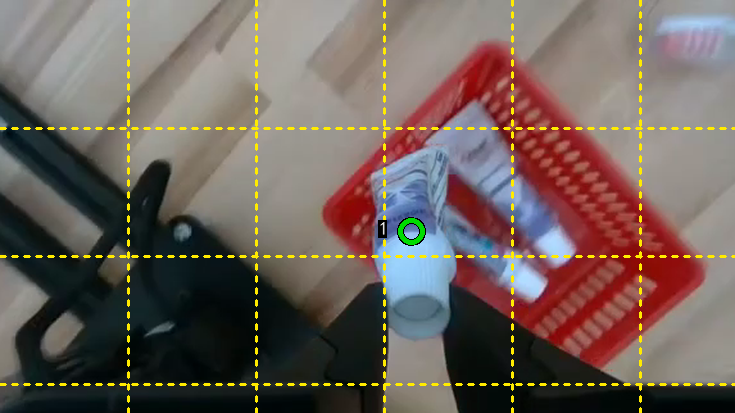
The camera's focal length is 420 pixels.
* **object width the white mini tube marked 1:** 0.021 m
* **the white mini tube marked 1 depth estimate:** 0.111 m
